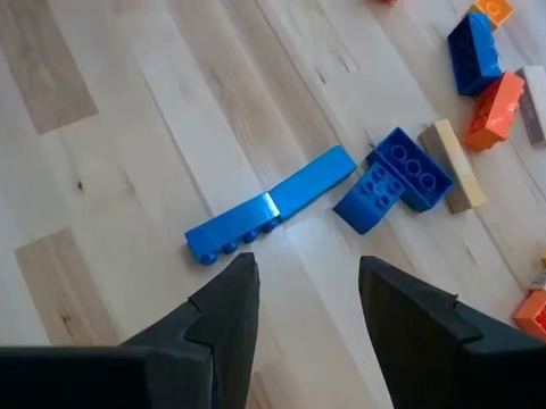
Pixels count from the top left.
(1) What distance separates the spot at pixel (10, 209) from the camera?
A) 38 centimeters
B) 26 centimeters
Solution: B
(2) What distance separates the spot at pixel (211, 225) from the camera?
A) 82 centimeters
B) 46 centimeters
C) 26 centimeters
Solution: C
(3) What distance separates the blue block at (397, 176) from the camera?
A) 19 centimeters
B) 29 centimeters
Solution: B
(4) What distance separates the long blue bar at (272, 205) from the camera?
A) 12 centimeters
B) 27 centimeters
Solution: B
(5) What distance separates the spot at pixel (148, 85) from the camera?
A) 20 centimeters
B) 30 centimeters
Solution: B
(6) What distance separates the spot at pixel (329, 202) from the camera?
A) 30 centimeters
B) 56 centimeters
Solution: A
(7) Give me the depth of the spot at pixel (66, 53).
A) 7 centimeters
B) 30 centimeters
C) 3 centimeters
D) 14 centimeters
Solution: B
